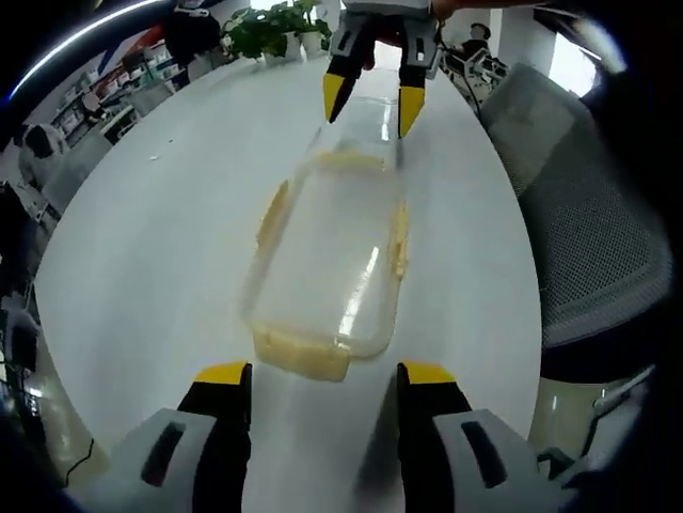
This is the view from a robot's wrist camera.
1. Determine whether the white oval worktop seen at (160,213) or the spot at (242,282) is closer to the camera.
The spot at (242,282)
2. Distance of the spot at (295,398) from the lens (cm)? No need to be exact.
12 centimeters
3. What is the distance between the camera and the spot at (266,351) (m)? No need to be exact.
0.14 meters
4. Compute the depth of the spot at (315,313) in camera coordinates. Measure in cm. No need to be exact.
15 centimeters
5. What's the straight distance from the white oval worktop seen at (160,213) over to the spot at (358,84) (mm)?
431 millimeters
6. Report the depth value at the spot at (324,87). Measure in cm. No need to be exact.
17 centimeters
